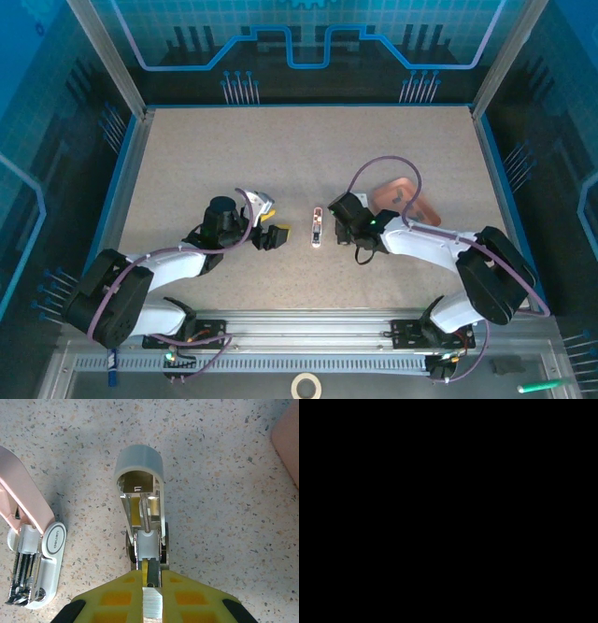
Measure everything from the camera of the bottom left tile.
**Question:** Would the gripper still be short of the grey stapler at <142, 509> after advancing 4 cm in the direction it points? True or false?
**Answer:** false

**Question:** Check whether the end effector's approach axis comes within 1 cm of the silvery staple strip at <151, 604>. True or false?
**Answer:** false

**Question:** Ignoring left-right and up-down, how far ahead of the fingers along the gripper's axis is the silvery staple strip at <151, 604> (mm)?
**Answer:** 5

